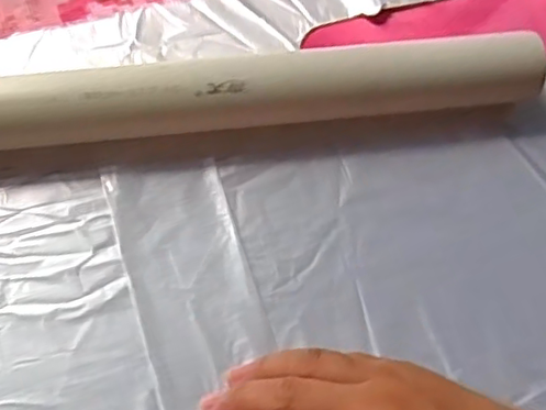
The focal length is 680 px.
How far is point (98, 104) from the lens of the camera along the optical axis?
1.114ft

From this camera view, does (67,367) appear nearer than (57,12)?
Yes

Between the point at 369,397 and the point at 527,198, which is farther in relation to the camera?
the point at 527,198

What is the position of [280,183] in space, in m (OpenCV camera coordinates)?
(0.004, -0.012, 0.375)

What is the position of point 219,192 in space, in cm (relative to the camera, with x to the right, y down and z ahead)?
(-3.0, -0.7, 36.6)

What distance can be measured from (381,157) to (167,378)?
0.168 m

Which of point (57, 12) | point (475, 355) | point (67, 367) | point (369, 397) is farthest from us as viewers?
point (57, 12)

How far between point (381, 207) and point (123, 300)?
147mm

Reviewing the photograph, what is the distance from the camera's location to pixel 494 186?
15.28 inches

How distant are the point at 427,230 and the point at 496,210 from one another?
0.041m

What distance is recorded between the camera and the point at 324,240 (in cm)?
36.5

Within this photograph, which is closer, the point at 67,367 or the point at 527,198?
the point at 67,367

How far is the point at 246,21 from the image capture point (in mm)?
411

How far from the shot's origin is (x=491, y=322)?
1.194 ft

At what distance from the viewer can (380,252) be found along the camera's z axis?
1.205ft

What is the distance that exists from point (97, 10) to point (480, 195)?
0.248 meters

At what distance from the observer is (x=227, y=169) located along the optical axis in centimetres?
37.2

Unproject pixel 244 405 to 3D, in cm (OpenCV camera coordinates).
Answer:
(-1.3, 9.0, 30.7)

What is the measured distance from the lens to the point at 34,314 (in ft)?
1.086

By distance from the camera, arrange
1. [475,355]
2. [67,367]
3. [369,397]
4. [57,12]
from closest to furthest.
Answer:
[369,397] → [67,367] → [475,355] → [57,12]

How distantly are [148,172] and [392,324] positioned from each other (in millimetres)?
151

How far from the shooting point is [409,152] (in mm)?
389

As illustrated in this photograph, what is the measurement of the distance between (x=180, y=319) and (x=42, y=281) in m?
0.074
